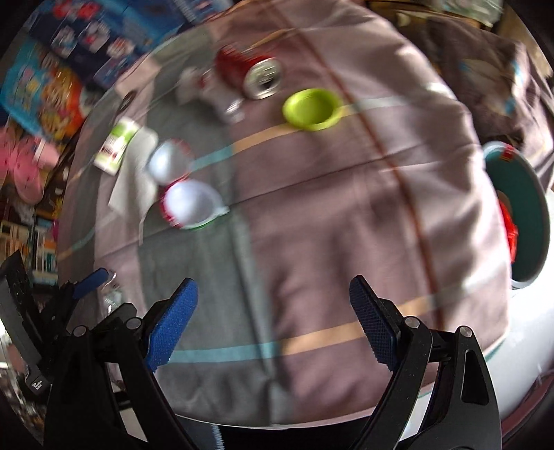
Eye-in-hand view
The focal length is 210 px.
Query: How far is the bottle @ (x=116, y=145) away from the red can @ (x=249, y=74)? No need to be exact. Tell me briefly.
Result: Around 24 centimeters.
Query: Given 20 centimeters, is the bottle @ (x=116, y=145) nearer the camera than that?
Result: no
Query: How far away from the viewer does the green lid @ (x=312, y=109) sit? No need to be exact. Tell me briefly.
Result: 20 centimeters or so.
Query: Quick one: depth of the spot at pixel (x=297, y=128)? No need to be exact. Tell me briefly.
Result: Estimated at 20 centimeters.
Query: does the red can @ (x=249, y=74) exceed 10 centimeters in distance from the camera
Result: yes
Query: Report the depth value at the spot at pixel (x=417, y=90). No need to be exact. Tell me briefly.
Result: Looks like 16 centimeters.
